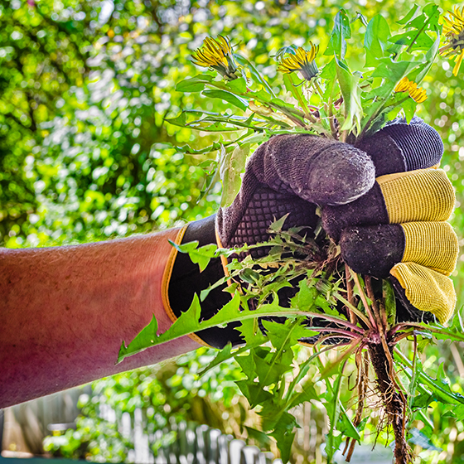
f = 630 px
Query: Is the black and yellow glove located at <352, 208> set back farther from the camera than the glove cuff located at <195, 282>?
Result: no
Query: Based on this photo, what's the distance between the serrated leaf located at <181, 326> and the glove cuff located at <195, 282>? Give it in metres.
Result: about 0.091 m
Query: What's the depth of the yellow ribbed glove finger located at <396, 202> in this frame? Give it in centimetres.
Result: about 31.7 cm
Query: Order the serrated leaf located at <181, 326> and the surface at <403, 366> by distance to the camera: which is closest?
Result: the serrated leaf located at <181, 326>
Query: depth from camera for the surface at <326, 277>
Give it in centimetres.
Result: about 32.8 cm
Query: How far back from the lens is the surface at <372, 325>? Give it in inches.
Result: about 12.8 in
